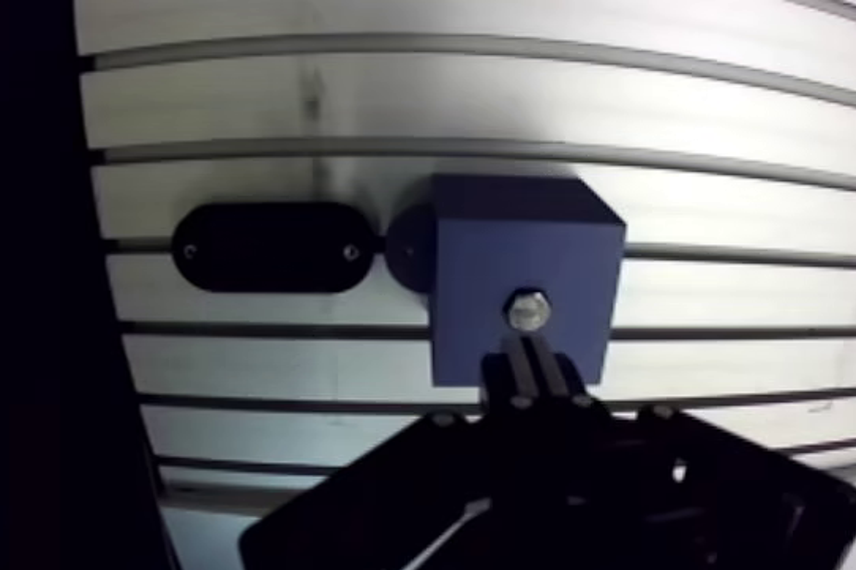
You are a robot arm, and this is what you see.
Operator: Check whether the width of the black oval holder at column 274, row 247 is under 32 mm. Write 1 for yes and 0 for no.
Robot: 0
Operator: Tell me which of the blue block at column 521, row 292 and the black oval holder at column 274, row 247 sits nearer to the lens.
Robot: the blue block
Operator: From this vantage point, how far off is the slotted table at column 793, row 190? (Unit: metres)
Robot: 0.288 m
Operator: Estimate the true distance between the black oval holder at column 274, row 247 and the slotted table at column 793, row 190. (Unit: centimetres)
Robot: 28.3 cm
